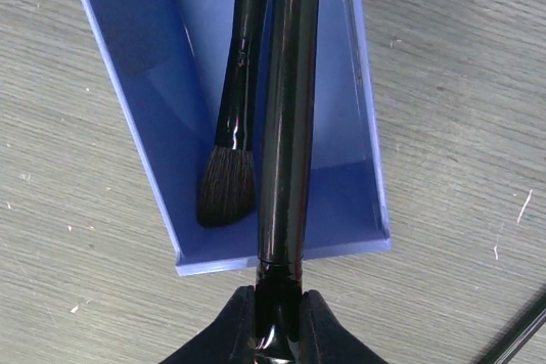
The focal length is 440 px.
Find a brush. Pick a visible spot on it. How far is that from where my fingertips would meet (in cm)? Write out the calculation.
Where the fingertips would meet: pixel (276, 298), depth: about 14.9 cm
Brush: pixel (286, 147), depth: about 12.7 cm
Forward = object depth - fingertip depth = 12.7 - 14.9 = -2.2 cm
Right of the fingertips: about 0.3 cm
Down from the fingertips: about -4.6 cm
Distance = sqrt(forward^2 + right^2 + down^2) = sqrt((-2.2)^2 + 0.3^2 + (-4.6)^2) = 5.1 cm
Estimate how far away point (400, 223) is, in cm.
21.9
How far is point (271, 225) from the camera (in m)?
0.13
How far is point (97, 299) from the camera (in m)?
0.26
